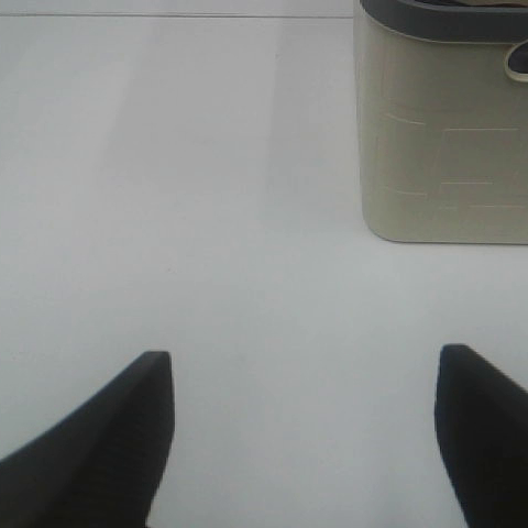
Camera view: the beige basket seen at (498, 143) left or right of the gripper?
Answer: right
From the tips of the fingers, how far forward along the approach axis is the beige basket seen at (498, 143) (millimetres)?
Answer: 245
